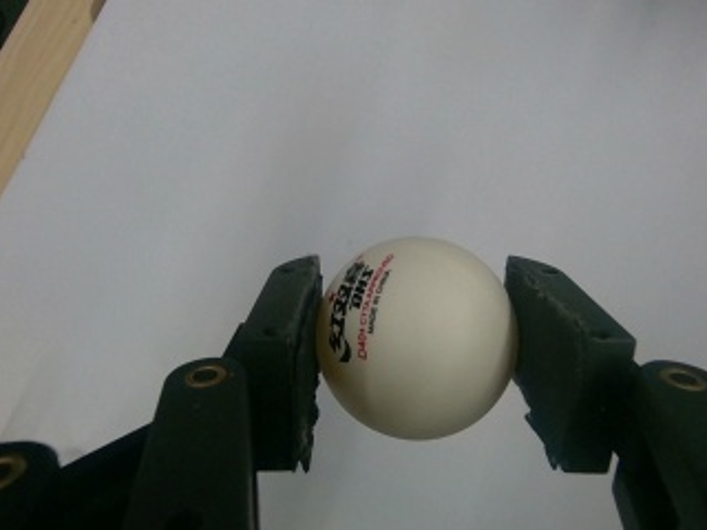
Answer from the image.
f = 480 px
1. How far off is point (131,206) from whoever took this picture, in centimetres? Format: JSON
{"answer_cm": 33.0}
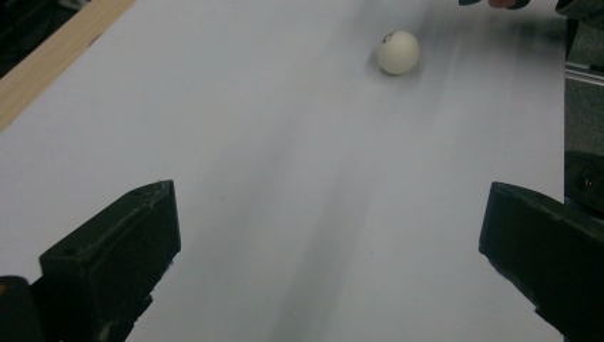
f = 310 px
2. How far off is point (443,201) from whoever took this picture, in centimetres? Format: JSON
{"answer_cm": 25.2}
